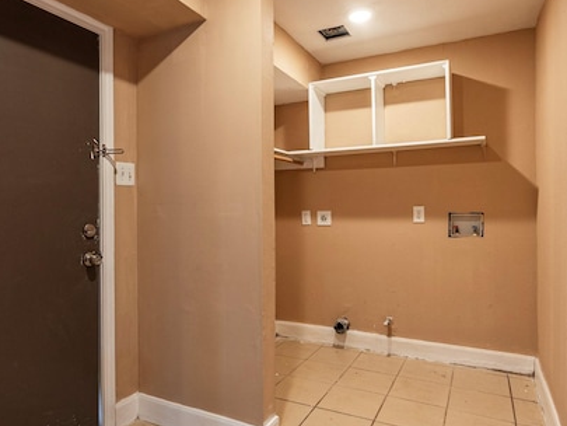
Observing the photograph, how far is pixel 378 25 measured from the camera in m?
2.80

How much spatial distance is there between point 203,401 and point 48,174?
4.56ft

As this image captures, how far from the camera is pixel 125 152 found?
214 cm

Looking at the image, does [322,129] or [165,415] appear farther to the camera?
[322,129]

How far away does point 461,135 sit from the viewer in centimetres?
303

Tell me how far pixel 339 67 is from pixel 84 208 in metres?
2.50

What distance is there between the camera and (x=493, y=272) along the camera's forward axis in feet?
9.65

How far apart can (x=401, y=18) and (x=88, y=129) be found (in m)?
2.18

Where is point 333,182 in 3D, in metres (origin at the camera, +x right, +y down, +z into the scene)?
(0.43, -0.27, 3.42)

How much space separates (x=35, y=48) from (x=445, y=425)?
285 cm

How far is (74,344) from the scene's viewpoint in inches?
74.2

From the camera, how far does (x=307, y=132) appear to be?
11.6 ft

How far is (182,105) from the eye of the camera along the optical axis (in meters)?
2.06

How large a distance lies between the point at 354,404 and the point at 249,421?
80 cm

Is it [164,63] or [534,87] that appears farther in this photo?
[534,87]

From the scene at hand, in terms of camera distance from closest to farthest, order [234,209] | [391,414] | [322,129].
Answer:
1. [234,209]
2. [391,414]
3. [322,129]

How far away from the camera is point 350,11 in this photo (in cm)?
260

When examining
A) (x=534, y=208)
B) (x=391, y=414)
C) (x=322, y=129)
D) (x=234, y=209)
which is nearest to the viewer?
(x=234, y=209)

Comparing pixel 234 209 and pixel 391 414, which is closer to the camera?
pixel 234 209

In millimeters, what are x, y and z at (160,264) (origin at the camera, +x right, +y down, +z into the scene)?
(-703, 289, 2142)

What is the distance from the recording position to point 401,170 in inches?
125

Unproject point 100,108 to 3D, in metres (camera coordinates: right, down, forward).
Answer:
(-0.99, -0.56, 2.01)

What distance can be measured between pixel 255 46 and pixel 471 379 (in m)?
2.61
